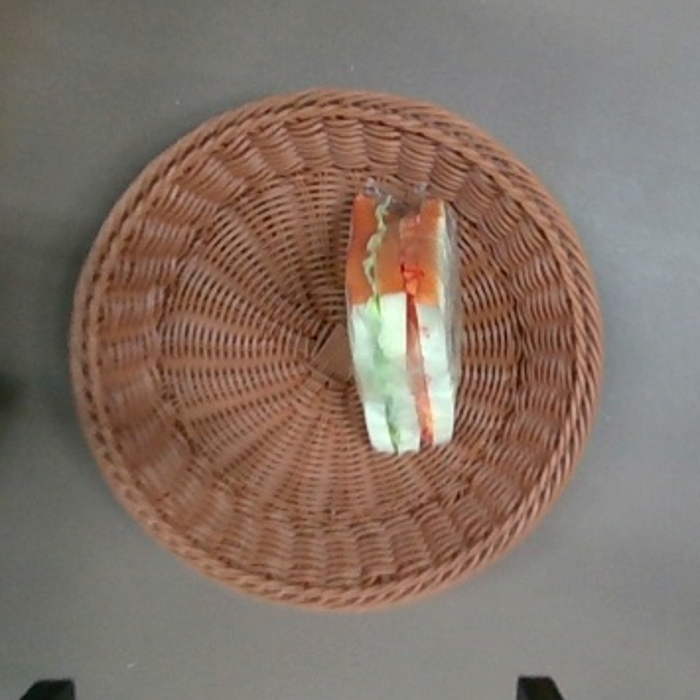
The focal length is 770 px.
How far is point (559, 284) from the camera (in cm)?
42.7
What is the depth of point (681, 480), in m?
0.506
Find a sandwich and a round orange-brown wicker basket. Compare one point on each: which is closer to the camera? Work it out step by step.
Sandwich: pixel (403, 322), depth ~ 34.7 cm
Round orange-brown wicker basket: pixel (204, 395), depth ~ 45.6 cm
Depths: 34.7 < 45.6
Answer: sandwich
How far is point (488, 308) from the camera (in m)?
0.457
